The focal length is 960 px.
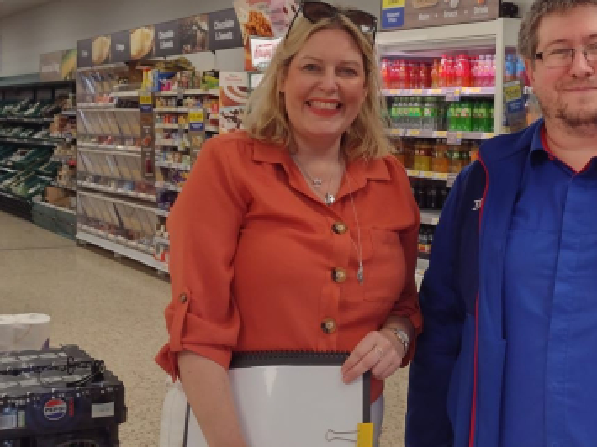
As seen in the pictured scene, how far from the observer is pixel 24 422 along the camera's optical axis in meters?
2.90

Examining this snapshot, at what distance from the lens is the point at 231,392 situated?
1.76 metres

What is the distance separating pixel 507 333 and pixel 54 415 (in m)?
1.65

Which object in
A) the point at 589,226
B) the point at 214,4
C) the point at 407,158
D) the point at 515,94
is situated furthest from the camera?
the point at 214,4

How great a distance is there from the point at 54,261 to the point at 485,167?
9502mm

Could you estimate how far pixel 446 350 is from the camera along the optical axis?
2.00m

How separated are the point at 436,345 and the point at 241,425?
0.47m

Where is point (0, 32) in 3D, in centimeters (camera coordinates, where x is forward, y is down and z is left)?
(2112, -414, 640)

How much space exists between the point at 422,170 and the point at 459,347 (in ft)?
15.2

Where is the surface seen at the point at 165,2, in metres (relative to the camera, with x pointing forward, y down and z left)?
(13.10, -3.01, 1.80)

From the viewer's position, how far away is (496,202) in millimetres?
1794

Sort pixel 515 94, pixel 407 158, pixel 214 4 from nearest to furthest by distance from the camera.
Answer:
pixel 515 94
pixel 407 158
pixel 214 4

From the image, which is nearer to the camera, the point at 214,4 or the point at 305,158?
the point at 305,158

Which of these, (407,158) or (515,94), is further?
(407,158)

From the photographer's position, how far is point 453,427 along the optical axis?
1965 millimetres

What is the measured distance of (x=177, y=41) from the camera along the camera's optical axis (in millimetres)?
10064

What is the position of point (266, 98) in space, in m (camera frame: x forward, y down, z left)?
(1.88, -0.25, 0.06)

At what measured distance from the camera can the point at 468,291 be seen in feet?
6.05

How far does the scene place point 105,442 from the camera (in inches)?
120

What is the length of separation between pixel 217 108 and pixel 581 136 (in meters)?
7.33

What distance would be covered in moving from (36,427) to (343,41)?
1680 mm

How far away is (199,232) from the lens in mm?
1768

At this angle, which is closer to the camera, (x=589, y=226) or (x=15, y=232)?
(x=589, y=226)
